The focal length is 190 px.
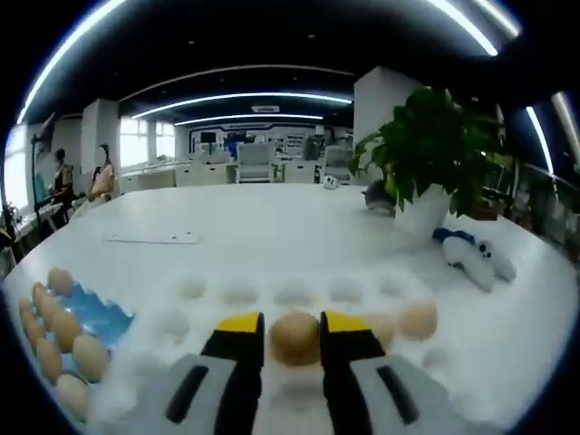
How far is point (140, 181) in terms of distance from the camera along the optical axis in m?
2.192

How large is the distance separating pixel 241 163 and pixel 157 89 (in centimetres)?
318.7

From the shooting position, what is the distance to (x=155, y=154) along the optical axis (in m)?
4.535

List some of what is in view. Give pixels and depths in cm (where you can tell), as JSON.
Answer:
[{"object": "small white plush toy", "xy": [471, 258]}, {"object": "potted plant", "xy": [426, 149], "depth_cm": 23.7}, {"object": "white bench", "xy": [272, 231], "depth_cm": 36.3}, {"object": "brown egg", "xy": [294, 337], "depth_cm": 10.3}, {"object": "white tray", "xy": [227, 294], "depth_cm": 19.3}, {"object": "blue egg tray", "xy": [96, 313]}]

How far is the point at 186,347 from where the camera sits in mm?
101

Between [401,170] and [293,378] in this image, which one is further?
[401,170]

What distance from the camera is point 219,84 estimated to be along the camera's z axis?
315.3 cm

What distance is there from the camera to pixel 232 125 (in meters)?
5.231

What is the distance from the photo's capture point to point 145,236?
1.040 feet

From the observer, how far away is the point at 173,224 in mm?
380

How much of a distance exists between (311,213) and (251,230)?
17.3cm

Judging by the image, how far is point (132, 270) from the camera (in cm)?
20.9

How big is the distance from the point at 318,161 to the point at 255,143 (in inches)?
34.93

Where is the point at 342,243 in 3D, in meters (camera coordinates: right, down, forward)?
(0.087, 0.033, 0.324)

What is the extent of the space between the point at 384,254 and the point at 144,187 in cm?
324.1

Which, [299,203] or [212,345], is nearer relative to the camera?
[212,345]

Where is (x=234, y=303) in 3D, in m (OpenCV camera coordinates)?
(-0.060, 0.082, 0.180)

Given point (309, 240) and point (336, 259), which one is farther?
point (309, 240)
